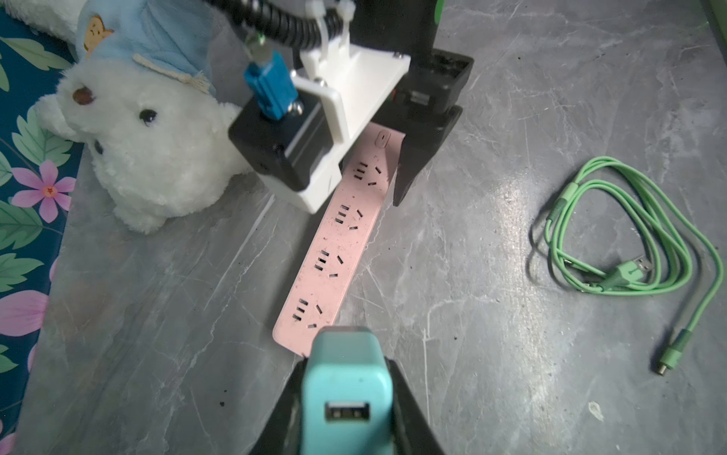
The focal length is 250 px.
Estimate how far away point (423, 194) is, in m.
0.253
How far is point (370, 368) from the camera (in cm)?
7.1
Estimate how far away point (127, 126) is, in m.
0.186
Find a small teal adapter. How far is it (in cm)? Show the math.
Location: (347, 399)
Edge pixels: (301, 390), (393, 390)
Size in pixels = 393 - 301 = 92 px
True size ≈ 2.5 cm
Depth = focal length × true size / size in pixels = 250 × 2.5 / 92 = 6.8 cm
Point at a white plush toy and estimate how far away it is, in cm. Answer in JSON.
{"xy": [132, 103], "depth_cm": 18.7}
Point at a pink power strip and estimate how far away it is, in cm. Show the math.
Location: (311, 307)
Edge pixels: (317, 229), (363, 249)
Size in pixels = √((363 - 317)² + (249 - 229)²) = 50 px
True size ≈ 4.6 cm
Depth = focal length × true size / size in pixels = 250 × 4.6 / 50 = 23.0 cm
